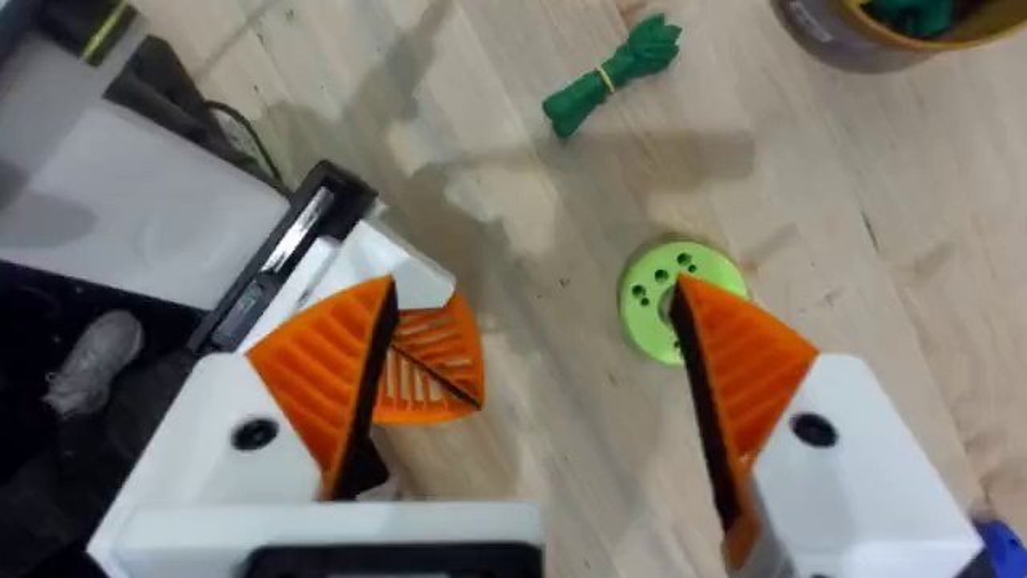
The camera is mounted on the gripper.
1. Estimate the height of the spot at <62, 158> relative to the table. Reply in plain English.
It's 272 millimeters up.
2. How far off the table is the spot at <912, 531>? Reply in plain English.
It's 361 millimeters up.
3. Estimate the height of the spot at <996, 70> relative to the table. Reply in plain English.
It's 0 millimeters up.
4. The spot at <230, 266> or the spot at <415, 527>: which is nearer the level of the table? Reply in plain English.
The spot at <230, 266> is lower.
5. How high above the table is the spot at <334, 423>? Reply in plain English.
Its height is 343 millimeters.
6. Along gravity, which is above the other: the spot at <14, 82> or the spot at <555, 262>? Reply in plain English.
The spot at <14, 82> is higher.
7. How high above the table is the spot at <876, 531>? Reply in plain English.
It's 361 millimeters up.
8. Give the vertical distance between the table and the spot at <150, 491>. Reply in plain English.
It's 362 millimeters up.
